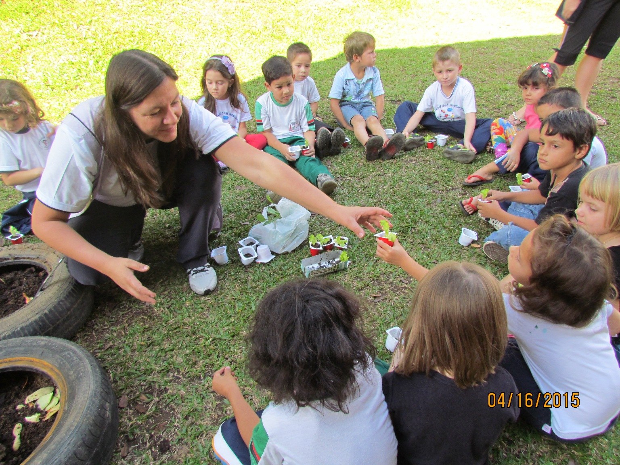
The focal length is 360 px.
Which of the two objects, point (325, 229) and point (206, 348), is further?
point (325, 229)

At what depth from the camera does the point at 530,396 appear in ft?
5.77

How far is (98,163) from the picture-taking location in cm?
210

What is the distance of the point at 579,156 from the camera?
254 centimetres

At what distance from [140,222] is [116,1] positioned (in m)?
7.89

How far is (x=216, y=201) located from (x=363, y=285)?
51.0 inches

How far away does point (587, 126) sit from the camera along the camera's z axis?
96.9 inches

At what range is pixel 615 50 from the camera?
716 centimetres

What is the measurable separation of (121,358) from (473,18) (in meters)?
11.8

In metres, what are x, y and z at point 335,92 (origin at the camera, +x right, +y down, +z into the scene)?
(0.34, -1.91, 4.92)

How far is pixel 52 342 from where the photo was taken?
200 centimetres

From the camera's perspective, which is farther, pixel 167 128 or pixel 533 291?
pixel 167 128

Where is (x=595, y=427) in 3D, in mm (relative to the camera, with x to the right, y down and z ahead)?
(1280, 874, 1623)

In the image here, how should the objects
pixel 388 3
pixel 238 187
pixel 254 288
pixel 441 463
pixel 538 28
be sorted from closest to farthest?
pixel 441 463, pixel 254 288, pixel 238 187, pixel 538 28, pixel 388 3

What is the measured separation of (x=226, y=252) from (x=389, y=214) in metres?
1.58

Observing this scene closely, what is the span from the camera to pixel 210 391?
207cm

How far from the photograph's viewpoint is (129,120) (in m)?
1.96

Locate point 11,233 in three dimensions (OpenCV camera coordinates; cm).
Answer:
(-275, 1, 334)

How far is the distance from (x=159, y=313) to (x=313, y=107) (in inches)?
139

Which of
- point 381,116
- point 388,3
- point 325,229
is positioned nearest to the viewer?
point 325,229

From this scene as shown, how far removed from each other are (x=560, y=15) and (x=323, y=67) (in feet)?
14.5

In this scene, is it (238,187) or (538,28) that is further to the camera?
(538,28)

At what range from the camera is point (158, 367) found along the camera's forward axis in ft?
7.34
